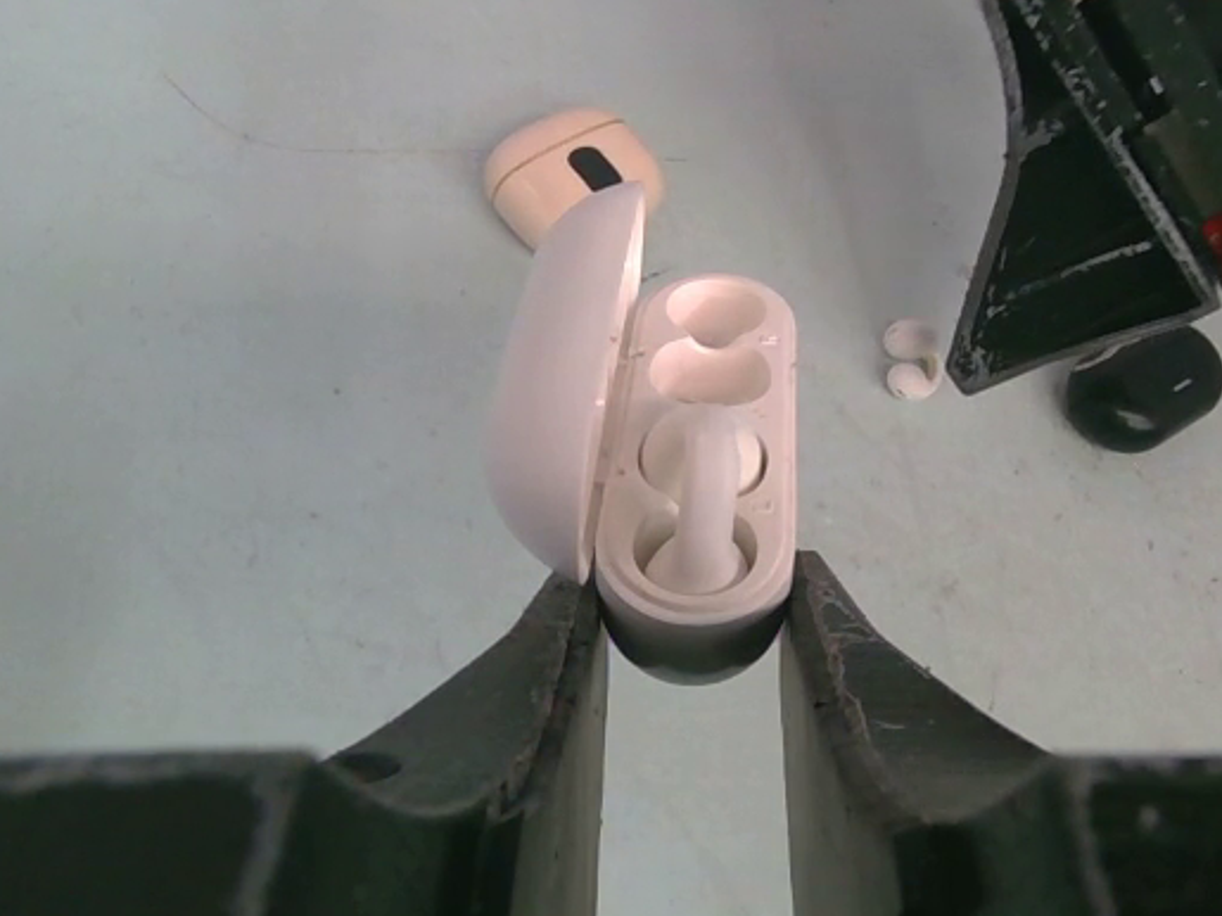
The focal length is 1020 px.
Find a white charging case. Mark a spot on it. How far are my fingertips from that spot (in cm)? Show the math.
Where the fingertips would meet: at (704, 572), depth ≈ 14.9 cm
White charging case: at (613, 359), depth ≈ 12.6 cm
Ahead = object depth − fingertip depth = 12.6 − 14.9 = -2.3 cm
Right of the fingertips ≈ -1.1 cm
Down from the fingertips ≈ -2.9 cm
Straight-line distance = √(ahead² + right² + down²) = √((-2.3)² + (-1.1)² + (-2.9)²) = 3.9 cm
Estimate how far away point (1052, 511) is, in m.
0.34
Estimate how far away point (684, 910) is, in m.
0.25
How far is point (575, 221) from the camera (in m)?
0.14
